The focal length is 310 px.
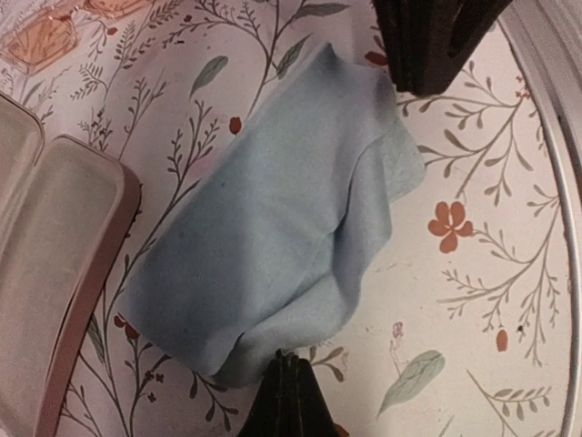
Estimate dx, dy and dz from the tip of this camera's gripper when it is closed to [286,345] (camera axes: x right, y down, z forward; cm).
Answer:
(-0.1, -0.8, 0.4)

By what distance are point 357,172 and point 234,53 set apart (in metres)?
0.086

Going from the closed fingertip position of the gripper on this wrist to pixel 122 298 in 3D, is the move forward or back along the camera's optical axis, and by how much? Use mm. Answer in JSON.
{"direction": "forward", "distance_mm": 17}

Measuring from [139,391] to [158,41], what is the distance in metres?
0.177

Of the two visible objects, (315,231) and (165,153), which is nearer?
(315,231)

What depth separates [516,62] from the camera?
115mm

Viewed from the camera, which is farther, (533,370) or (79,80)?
(79,80)

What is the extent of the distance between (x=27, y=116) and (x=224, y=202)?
112 mm

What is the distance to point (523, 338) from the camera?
0.088 metres

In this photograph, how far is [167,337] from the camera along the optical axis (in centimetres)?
10.4

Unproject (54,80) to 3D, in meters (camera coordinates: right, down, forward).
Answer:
(-0.161, -0.091, 0.157)

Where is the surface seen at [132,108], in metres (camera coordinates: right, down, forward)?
(-0.078, -0.053, 0.136)

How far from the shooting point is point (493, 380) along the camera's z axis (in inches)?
3.41

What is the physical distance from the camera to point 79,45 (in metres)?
0.162

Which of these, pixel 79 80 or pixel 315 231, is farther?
pixel 79 80

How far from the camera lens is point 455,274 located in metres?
0.099

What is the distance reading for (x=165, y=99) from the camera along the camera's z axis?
0.440 feet

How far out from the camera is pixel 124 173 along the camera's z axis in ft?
0.360

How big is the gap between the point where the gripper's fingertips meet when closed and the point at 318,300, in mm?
26

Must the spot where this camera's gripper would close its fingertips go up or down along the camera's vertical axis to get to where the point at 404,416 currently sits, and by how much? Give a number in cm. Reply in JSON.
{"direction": "down", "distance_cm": 2.0}

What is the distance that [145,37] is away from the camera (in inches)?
5.90

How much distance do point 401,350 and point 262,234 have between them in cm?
6.4

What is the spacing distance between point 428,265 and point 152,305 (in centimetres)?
10.3

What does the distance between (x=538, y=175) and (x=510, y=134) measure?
0.85 inches

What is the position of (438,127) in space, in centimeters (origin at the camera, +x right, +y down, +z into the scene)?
(6.1, -3.5, 11.3)
